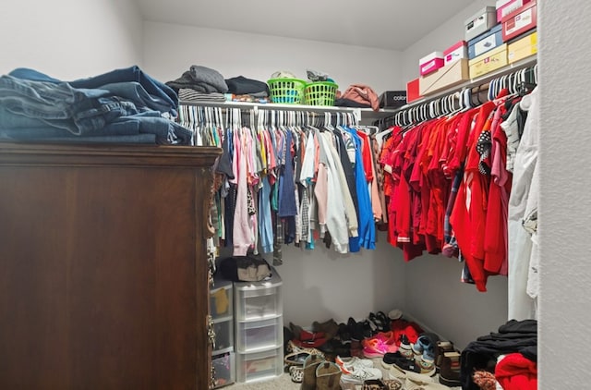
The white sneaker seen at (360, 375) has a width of 9 centimeters.
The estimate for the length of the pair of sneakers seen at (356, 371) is 26 centimeters.
